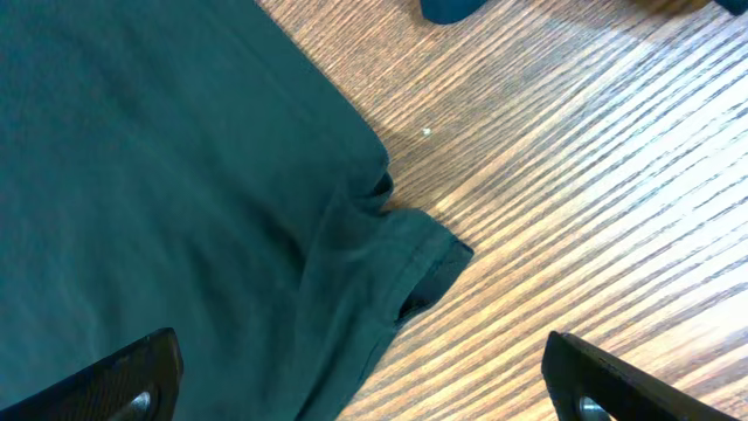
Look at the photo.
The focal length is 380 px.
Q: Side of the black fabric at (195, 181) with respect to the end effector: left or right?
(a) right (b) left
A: b
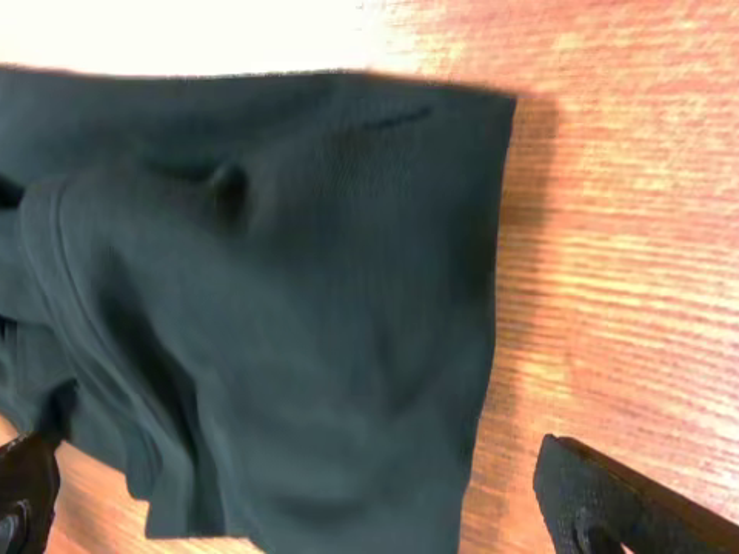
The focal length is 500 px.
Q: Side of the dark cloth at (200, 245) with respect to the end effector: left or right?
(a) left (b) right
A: a
